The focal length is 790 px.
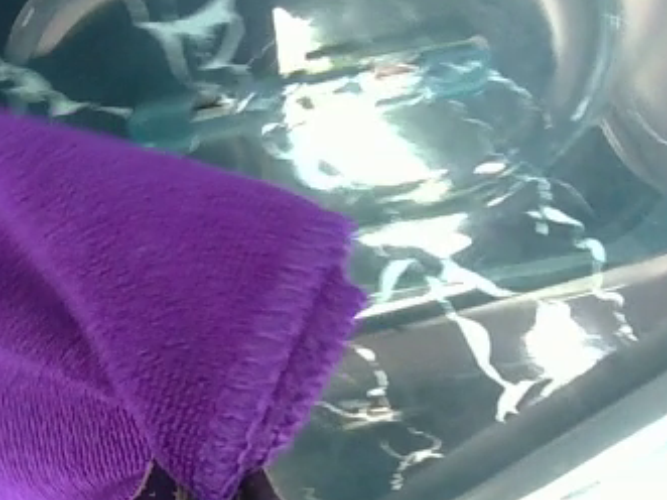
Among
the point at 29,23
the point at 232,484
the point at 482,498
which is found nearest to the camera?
the point at 232,484

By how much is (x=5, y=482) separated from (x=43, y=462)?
0.010 m

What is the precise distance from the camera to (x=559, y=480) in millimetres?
336

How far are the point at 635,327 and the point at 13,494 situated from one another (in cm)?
23.5

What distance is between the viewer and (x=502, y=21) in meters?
0.245

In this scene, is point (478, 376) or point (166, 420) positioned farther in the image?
point (478, 376)

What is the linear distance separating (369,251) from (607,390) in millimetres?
116

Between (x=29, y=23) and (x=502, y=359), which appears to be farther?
(x=502, y=359)

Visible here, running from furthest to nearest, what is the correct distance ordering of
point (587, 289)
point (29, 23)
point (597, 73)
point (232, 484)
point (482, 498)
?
point (482, 498)
point (587, 289)
point (597, 73)
point (29, 23)
point (232, 484)

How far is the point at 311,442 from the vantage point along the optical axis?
0.310 meters

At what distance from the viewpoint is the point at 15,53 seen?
9.02 inches

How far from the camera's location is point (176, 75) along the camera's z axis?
0.784 ft

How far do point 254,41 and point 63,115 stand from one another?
0.204 ft

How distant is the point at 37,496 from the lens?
0.145 meters

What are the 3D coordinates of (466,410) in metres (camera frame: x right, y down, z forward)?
(0.051, 0.063, 0.312)

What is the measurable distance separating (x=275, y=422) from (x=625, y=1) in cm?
18.6

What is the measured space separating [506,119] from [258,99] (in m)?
0.077

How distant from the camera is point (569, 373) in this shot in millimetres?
310

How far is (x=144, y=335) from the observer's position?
13.0 centimetres

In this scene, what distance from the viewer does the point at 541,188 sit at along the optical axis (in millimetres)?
272

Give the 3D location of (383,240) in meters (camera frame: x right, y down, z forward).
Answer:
(0.016, -0.002, 0.273)

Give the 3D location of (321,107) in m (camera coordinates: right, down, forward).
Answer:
(-0.005, -0.043, 0.249)
